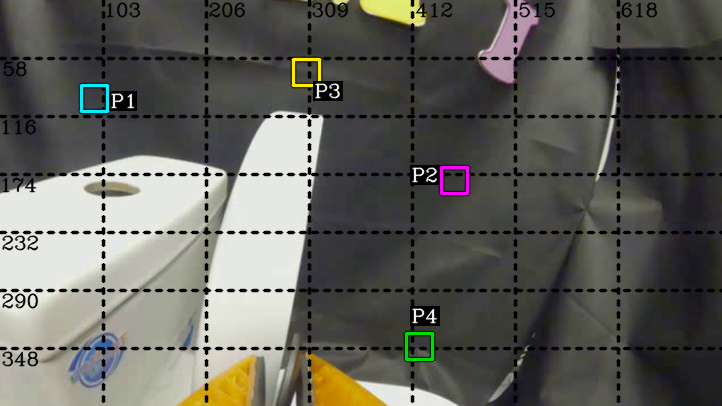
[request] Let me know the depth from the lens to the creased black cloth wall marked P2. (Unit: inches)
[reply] 40 in
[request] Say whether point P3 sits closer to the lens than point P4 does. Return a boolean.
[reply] True
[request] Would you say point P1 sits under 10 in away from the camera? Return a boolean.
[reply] False
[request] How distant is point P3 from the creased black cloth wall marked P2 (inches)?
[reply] 20 in
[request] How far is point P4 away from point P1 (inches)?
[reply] 53 in
